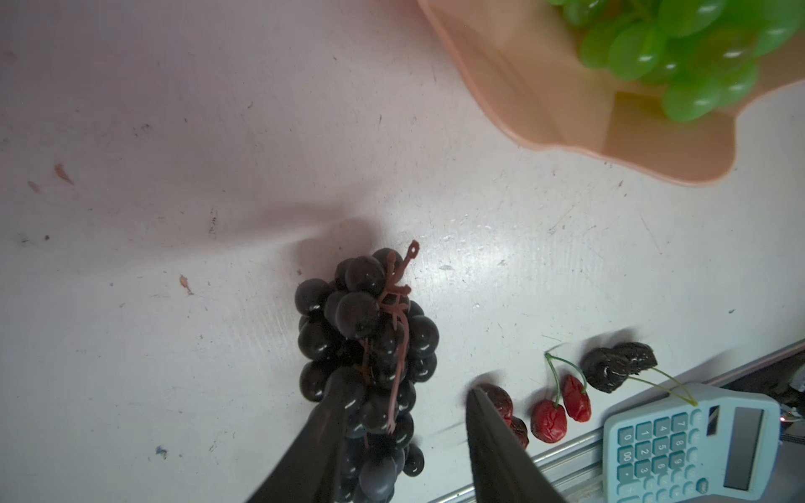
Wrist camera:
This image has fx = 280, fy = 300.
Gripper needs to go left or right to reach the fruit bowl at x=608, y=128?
Right
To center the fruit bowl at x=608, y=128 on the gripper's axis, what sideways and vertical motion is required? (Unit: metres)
Right 0.090 m; up 0.076 m
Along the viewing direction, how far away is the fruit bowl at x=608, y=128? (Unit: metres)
0.122 m
